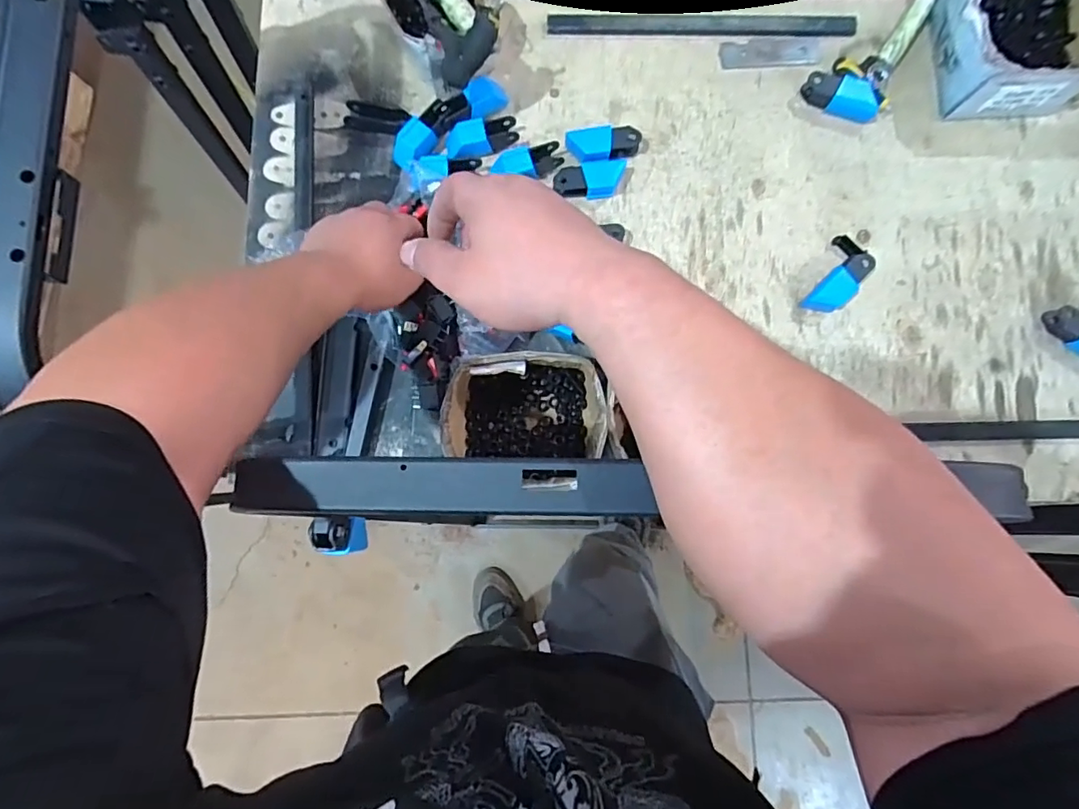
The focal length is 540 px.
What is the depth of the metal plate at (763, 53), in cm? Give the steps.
Endpoints: (718, 56), (820, 50)
True size ≈ 12.9 cm
Size in pixels = √((820 − 718)² + (56 − 50)²) = 102 px
Depth = focal length × true size ÷ size in pixels = 540 × 12.9 ÷ 102 = 68.3 cm
